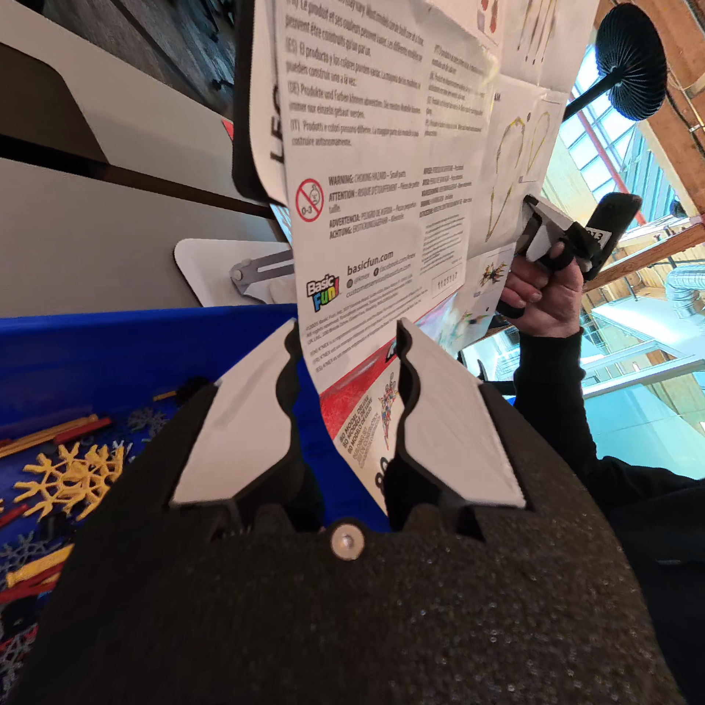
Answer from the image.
The distance from the camera to the spot at pixel x=696, y=464 is 2.17 meters.
Going straight from the spot at pixel x=651, y=31 to the spot at pixel x=237, y=100 covers 1.68 meters.
The estimated depth of the spot at pixel x=237, y=100 from the camera is 0.08 meters.
Of the spot at pixel x=383, y=446 and the spot at pixel x=111, y=316, the camera is farther from the spot at pixel x=383, y=446.
Ranking the spot at pixel x=429, y=120 and the spot at pixel x=651, y=31 by depth, the farther comes out as the spot at pixel x=651, y=31.
Looking through the camera, the spot at pixel x=678, y=447 is about 2.39 meters away.
